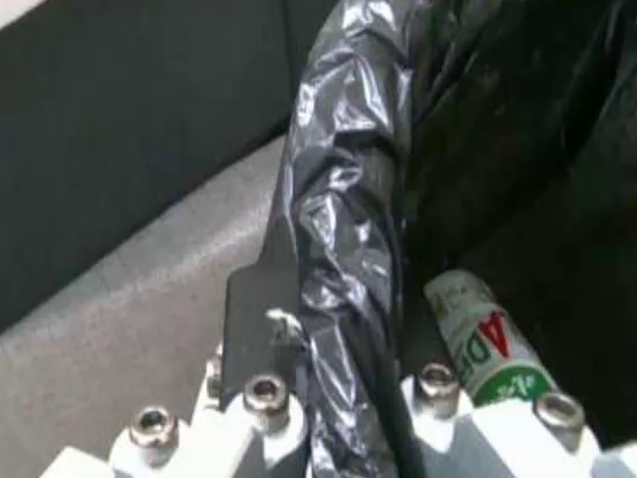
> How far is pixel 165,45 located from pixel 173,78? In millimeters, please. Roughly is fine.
16 millimeters
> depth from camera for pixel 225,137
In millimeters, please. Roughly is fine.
342 millimeters
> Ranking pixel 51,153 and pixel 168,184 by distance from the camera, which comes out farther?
pixel 168,184
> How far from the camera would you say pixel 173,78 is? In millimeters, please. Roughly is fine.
303 millimeters
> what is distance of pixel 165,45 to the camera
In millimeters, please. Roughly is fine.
291 millimeters
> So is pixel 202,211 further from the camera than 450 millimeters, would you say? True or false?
false
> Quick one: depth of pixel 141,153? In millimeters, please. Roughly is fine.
309 millimeters
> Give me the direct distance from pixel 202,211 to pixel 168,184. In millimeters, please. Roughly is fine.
27 millimeters
